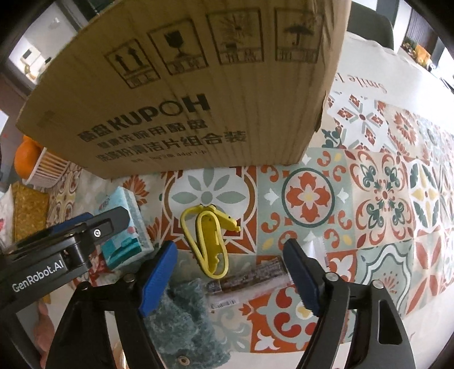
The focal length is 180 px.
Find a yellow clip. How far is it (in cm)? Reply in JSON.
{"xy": [210, 219], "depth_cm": 13.4}
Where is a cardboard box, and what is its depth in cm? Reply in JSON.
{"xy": [169, 85], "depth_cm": 6.5}
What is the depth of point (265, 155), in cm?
13.4
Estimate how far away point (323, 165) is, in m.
0.148
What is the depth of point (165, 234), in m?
0.158
